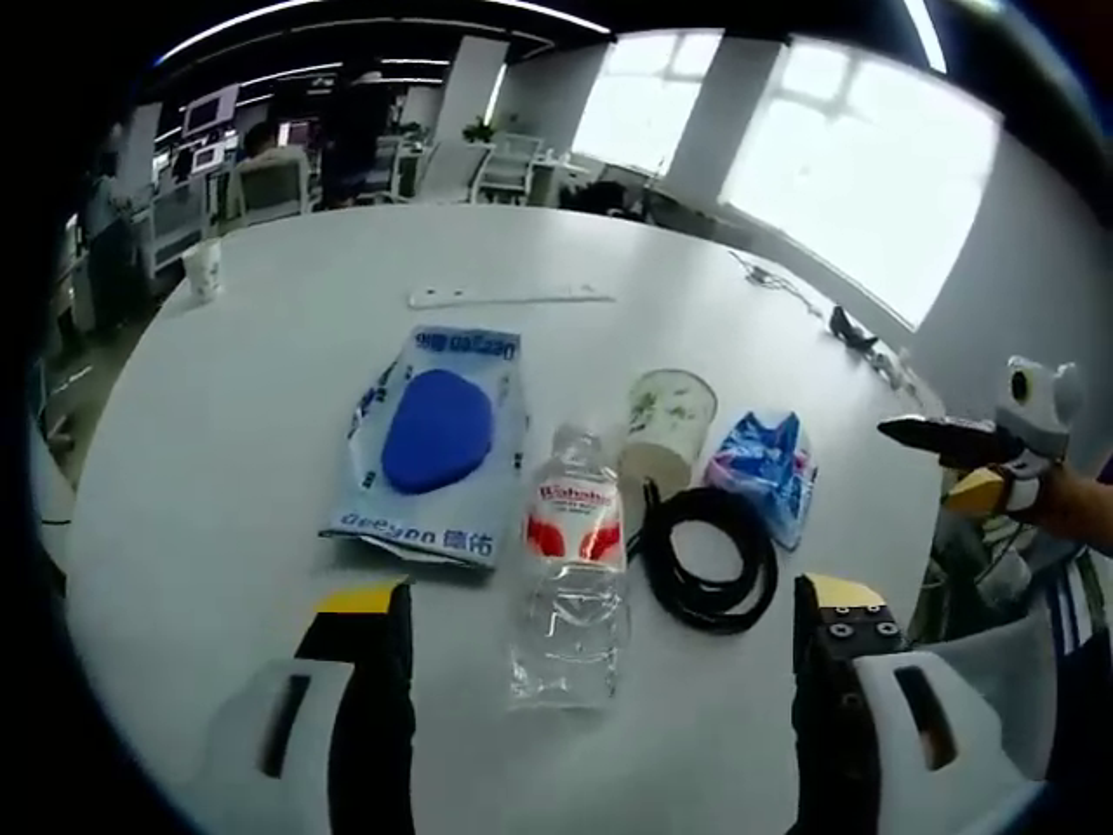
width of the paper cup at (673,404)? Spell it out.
two inches
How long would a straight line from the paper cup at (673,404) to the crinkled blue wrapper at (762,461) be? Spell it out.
five inches
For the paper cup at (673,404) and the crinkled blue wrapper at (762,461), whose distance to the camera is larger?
the crinkled blue wrapper
